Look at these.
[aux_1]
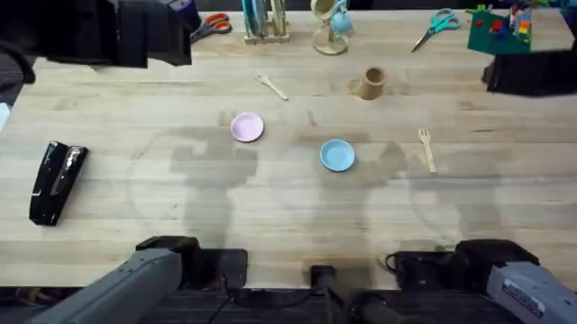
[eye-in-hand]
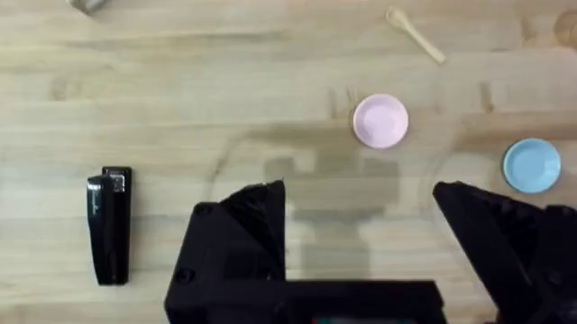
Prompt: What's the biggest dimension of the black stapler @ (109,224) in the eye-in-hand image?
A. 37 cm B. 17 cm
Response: B. 17 cm

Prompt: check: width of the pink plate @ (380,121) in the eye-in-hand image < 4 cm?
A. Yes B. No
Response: B. No

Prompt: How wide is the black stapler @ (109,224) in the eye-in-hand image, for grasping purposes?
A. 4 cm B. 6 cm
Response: B. 6 cm

